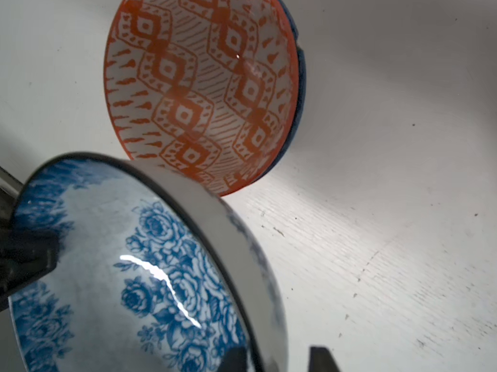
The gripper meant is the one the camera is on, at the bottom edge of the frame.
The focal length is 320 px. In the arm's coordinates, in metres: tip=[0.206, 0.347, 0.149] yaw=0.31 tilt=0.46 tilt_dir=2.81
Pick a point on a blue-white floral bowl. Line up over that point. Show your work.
Blue-white floral bowl: at (158, 292)
Where the gripper would land: (346, 222)
Gap right in the image ~ -0.064 m
Gap up in the image ~ -0.004 m
Image right, in the arm's axes = (cos(yaw), sin(yaw)) = (cos(0.31), sin(0.31)) = (0.952, 0.305)
Image up, in the arm's axes = (-sin(yaw), cos(yaw)) = (-0.305, 0.952)
Move = gap right * image right + gap up * image up = -0.064 * (0.952, 0.305) + (-0.004) * (-0.305, 0.952) = (-0.060, -0.023) m
New position = tip + move = (0.206, 0.347) + (-0.060, -0.023) = (0.146, 0.324) m
Length of the move = sqrt((-0.060)**2 + (-0.023)**2) = 0.064 m
Lined up to begin with (within 0.02 m)? 0.064 >= 0.02, so no
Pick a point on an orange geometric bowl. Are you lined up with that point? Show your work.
Orange geometric bowl: at (202, 75)
Where the gripper would land: (346, 222)
Gap right in the image ~ -0.096 m
Gap up in the image ~ 0.093 m
Image right, in the arm's axes = (cos(yaw), sin(yaw)) = (cos(0.31), sin(0.31)) = (0.952, 0.305)
Image up, in the arm's axes = (-sin(yaw), cos(yaw)) = (-0.305, 0.952)
Move = gap right * image right + gap up * image up = -0.096 * (0.952, 0.305) + 0.093 * (-0.305, 0.952) = (-0.120, 0.059) m
New position = tip + move = (0.206, 0.347) + (-0.120, 0.059) = (0.086, 0.406) m
Length of the move = sqrt((-0.120)**2 + 0.059**2) = 0.134 m
Lined up (within 0.02 m)? 0.134 >= 0.02, so no
